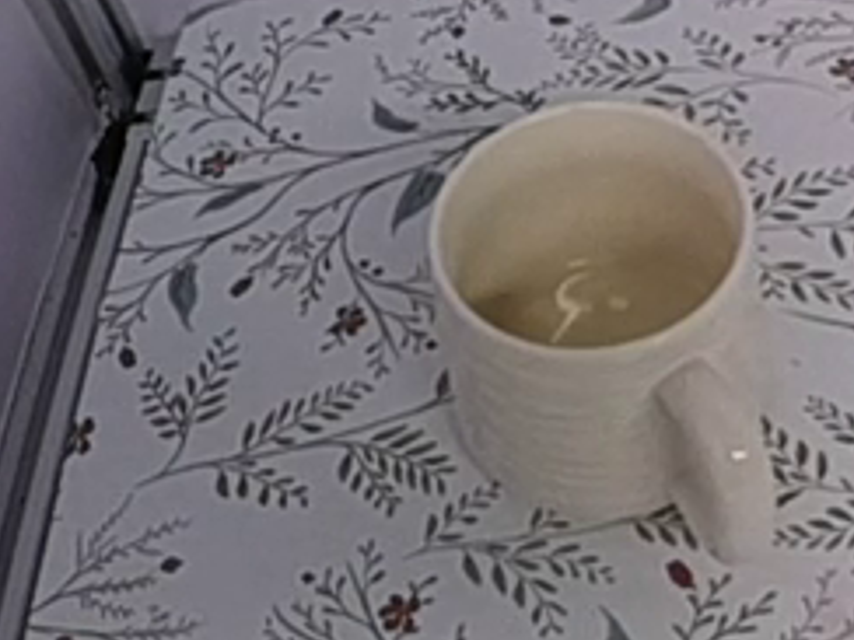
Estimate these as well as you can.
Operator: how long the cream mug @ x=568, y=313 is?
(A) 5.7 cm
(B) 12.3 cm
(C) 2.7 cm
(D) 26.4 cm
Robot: B
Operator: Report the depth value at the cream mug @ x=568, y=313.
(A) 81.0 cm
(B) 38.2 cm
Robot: B
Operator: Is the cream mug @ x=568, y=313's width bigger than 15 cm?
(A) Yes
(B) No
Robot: B
